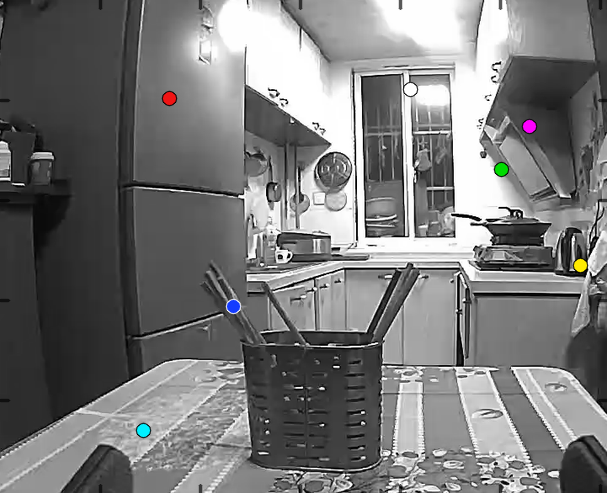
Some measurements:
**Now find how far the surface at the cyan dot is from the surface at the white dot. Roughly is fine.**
3.7 m

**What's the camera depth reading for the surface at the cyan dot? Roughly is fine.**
0.6 m

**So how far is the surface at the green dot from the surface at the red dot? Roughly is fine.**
2.8 m

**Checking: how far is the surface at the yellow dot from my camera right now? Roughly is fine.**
2.0 m

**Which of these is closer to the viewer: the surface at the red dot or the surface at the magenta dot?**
the surface at the red dot

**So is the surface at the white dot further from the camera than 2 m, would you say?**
yes

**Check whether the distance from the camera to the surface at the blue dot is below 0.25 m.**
no

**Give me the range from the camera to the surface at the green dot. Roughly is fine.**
3.5 m

